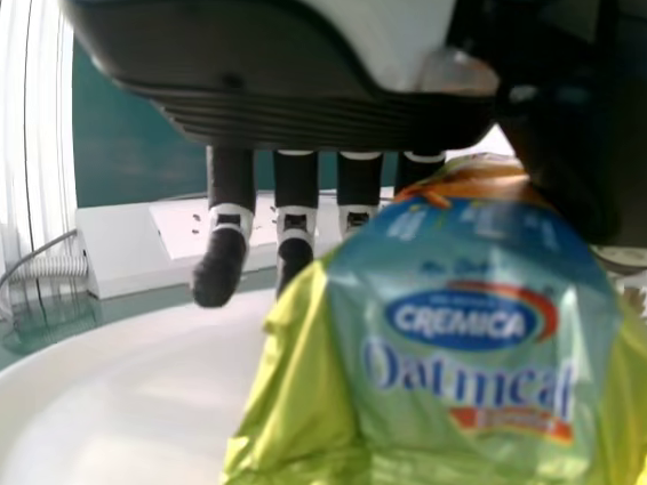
Guess how far the surface at (17, 39) is from the lens. -> It's about 41.3 centimeters away.
Depth check: is the surface at (9, 19) in front of the surface at (12, 334) from the camera's point of view? Return a boolean. -> False
What distance separates the surface at (15, 90) from the camera? -> It's 41.6 centimeters away.
Which one is closer to the lens, the surface at (12, 235) or the surface at (138, 183), in this image? -> The surface at (12, 235) is nearer the lens.
depth from camera for the surface at (12, 143) -> The depth is 41.6 centimeters.
Find the real distance, not the image one, between the surface at (12, 143) and the surface at (12, 235). -> Straight line: 10.2 centimeters.
